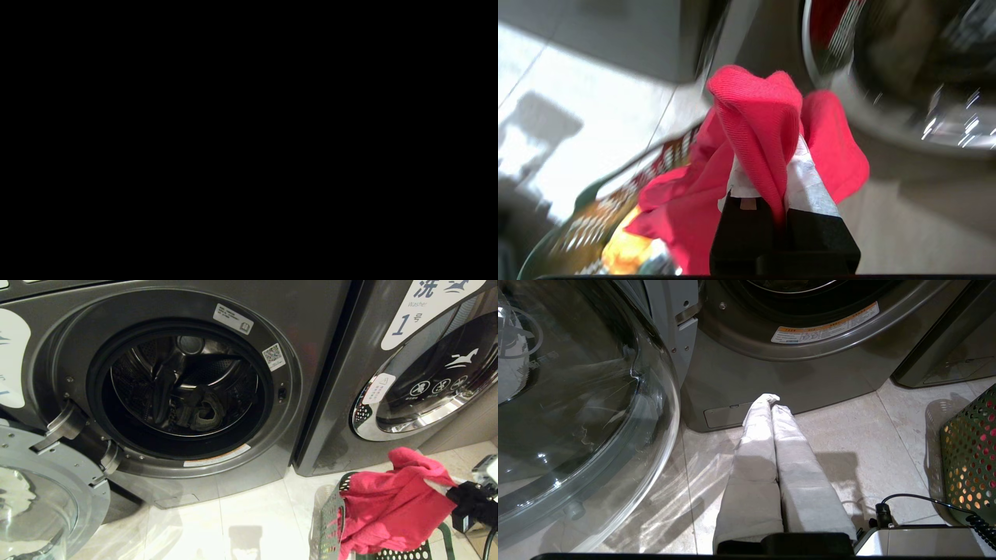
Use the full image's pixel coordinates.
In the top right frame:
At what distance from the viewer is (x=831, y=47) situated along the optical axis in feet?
1.082
